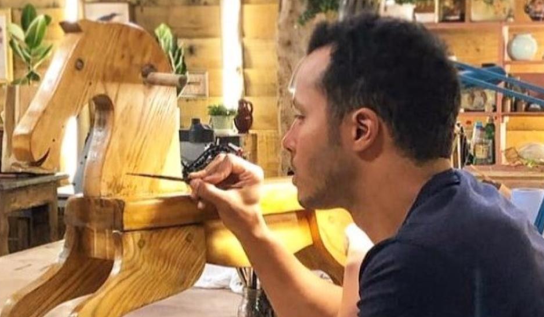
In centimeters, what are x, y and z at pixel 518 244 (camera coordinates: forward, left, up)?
(88, -23, -8)

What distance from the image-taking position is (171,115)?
4.73 ft

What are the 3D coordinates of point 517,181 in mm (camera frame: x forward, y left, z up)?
(3426, -904, -85)

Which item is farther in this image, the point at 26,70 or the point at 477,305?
the point at 26,70

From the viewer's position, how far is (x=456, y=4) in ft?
20.1

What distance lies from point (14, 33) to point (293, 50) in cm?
241

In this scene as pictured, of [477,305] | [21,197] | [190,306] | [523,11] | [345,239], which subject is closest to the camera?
[477,305]

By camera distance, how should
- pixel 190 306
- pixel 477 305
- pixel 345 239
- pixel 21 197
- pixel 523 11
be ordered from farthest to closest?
pixel 523 11, pixel 21 197, pixel 190 306, pixel 345 239, pixel 477 305

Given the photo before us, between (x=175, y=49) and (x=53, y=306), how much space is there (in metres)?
4.95

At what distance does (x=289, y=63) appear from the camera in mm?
5099

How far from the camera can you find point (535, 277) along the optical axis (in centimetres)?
87

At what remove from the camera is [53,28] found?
672cm

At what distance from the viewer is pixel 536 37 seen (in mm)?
6133

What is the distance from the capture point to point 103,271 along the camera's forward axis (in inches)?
57.3

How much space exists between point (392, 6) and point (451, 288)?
3.99 m

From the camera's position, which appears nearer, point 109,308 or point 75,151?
point 109,308

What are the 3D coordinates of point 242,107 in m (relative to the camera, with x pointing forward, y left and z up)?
(2.22, 0.07, 0.12)

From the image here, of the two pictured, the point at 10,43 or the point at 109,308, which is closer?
the point at 109,308

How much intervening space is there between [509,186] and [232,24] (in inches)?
131

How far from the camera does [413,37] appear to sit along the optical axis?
0.92 m

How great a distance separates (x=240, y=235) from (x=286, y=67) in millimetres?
3784

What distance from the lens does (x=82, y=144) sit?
6379 mm

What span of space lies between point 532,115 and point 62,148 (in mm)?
5156
